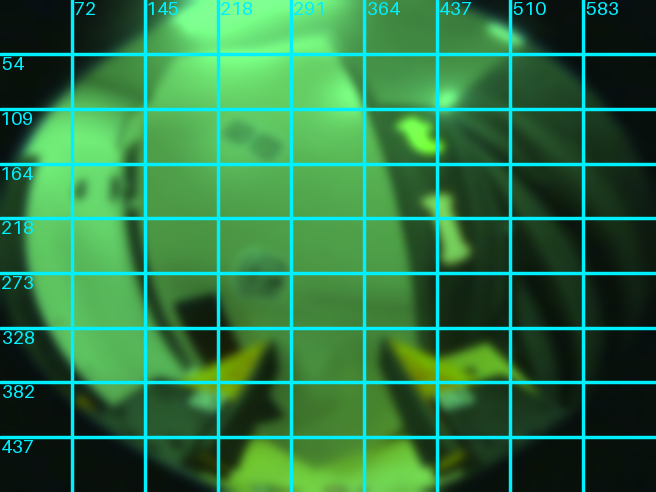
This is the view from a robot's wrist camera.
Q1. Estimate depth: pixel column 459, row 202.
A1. 0.792 m.

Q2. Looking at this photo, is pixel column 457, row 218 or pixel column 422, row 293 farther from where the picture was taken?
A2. Pixel column 457, row 218.

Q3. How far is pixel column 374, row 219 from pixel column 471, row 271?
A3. 0.777 m.

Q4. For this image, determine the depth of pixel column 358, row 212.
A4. 0.214 m.

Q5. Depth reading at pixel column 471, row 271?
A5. 0.752 m.

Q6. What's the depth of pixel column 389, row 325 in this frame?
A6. 0.223 m.

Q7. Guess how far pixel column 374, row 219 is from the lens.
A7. 0.218 m.

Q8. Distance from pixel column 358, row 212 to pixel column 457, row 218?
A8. 0.763 m.

